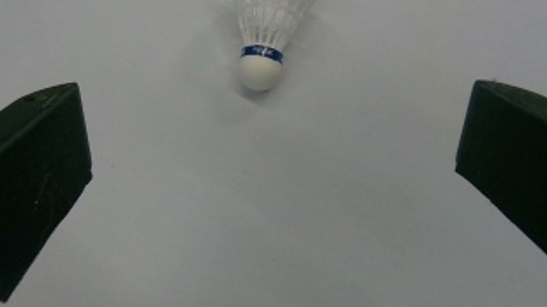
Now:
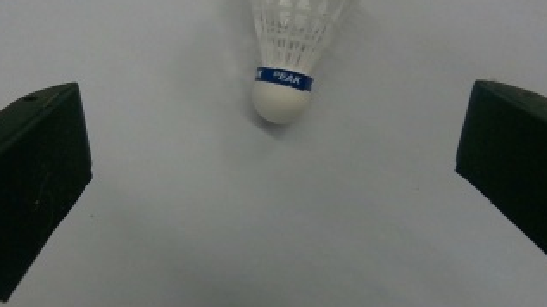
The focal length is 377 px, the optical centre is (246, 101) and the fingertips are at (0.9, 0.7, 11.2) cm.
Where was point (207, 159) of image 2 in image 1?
[205, 122]
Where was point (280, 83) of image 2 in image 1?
[258, 55]
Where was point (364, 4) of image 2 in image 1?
[320, 14]
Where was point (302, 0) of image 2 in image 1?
out of view
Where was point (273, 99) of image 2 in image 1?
[253, 68]
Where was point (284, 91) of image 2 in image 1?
[261, 61]
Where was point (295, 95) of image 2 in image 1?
[271, 64]
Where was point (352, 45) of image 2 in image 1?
[313, 40]
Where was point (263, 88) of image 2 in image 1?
[245, 61]
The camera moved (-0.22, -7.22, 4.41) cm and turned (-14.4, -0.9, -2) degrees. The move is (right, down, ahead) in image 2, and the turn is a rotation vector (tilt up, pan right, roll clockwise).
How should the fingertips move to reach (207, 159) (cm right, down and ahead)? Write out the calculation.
Same point in image 1: (205, 122)
Lens distortion: small
Corrected for the turn = (205, 122) rotated by (14.4, 0.9, 2) degrees = (211, 25)
Shift in y = 25 - 159 = -134 px
Pixels from centre = 25 - 101 = -76 px
Depth = (focal length * move down - pixels from centre * move ahead) / shift = (377 * (-7.22) - (-76) * 4.41) / (-134) = (-2721.94 - (-335.16)) / (-134) = -2386.78 / (-134) = 17.8 cm
Right of the camera = (x - centre x) * depth / focal length = (207 - 246) * 17.8 / 377 = -1.8 cm
Down from the camera = (y - centre y) * depth / focal length = (159 - 101) * 17.8 / 377 = 2.7 cm
Offset = (right, down, depth) - fingertips = (-1.8, 2.7, 17.8) - (0.9, 0.7, 11.2) = (-2.7, 2.0, 6.6) cm
Between the fingers? no
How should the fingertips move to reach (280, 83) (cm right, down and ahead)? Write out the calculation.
Same point in image 1: (258, 55)
Lens distortion: small
Corrected for the turn = (258, 55) rotated by (14.4, 0.9, 2) degrees = (268, -46)
Shift in y = -46 - 83 = -129 px
Pixels from centre = -46 - 101 = -147 px
Depth = (focal length * move down - pixels from centre * move ahead) / shift = (377 * (-7.22) - (-147) * 4.41) / (-129) = (-2721.94 - (-648.27)) / (-129) = -2073.67 / (-129) = 16.1 cm
Right of the camera = (x - centre x) * depth / focal length = (280 - 246) * 16.1 / 377 = 1.5 cm
Down from the camera = (y - centre y) * depth / focal length = (83 - 101) * 16.1 / 377 = -0.8 cm
Offset = (right, down, depth) - fingertips = (1.5, -0.8, 16.1) - (0.9, 0.7, 11.2) = (0.6, -1.5, 4.9) cm
Between the fingers? no
